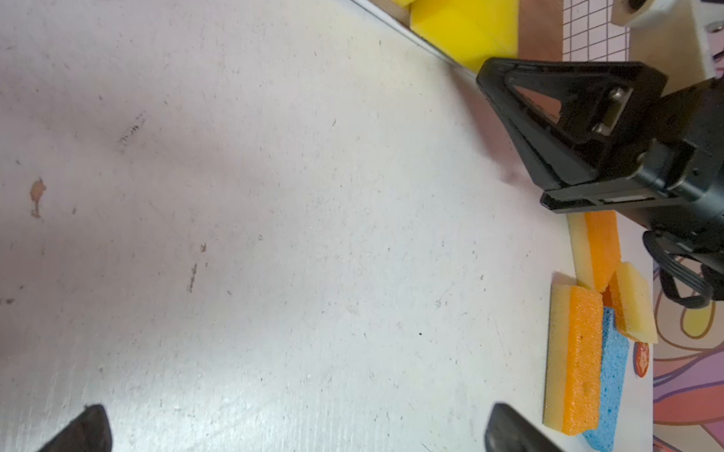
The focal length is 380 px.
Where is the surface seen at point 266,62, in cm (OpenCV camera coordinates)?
(-4.2, -6.7, 16.1)

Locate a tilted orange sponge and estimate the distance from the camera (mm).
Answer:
(637,302), 461 mm

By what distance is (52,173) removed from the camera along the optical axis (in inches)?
4.10

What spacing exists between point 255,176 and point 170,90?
0.152 feet

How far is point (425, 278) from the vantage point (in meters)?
0.246

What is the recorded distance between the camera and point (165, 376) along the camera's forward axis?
131 mm

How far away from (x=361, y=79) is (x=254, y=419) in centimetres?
16.3

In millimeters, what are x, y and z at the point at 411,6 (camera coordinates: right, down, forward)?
(25, -111, 210)

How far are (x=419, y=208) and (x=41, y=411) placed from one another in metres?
0.200

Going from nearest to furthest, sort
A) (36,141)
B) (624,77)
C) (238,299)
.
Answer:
1. (36,141)
2. (238,299)
3. (624,77)

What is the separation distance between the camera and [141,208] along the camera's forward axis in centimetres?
12.4

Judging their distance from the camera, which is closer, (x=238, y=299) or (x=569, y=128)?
(x=238, y=299)

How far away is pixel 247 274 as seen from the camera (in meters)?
0.155

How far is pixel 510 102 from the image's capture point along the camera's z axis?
23.5 centimetres

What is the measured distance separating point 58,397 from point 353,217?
14.1cm

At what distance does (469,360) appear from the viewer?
28.2cm

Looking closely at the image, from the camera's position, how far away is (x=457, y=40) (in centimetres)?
22.4

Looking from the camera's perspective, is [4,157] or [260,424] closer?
[4,157]
